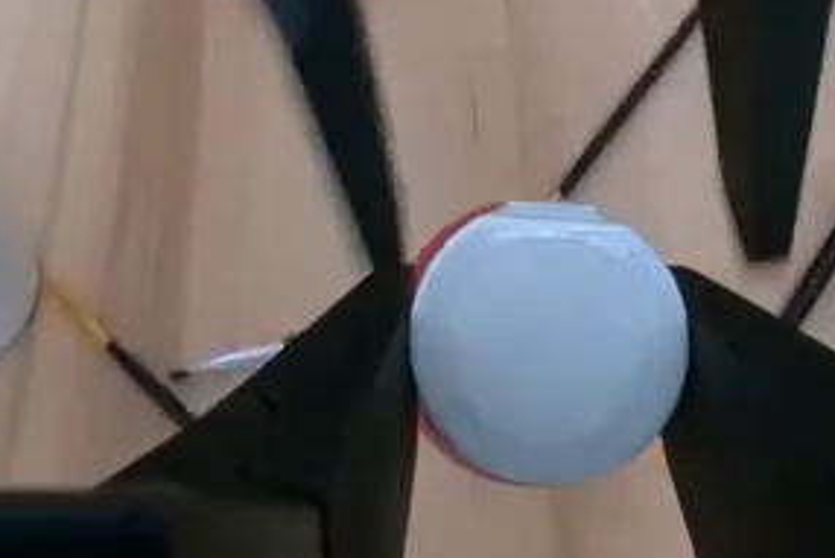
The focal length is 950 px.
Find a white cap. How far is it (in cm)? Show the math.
Position in the image: (550, 331)
Edges: (548, 205), (548, 483)
Size in pixels = 483 - 205 = 278 px
Physical size ≈ 2.6 cm
Depth = focal length * physical size / size in pixels = 950 * 2.6 / 278 = 8.9 cm
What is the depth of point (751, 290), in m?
0.290
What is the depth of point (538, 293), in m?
0.088
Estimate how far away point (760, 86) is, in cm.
13.2
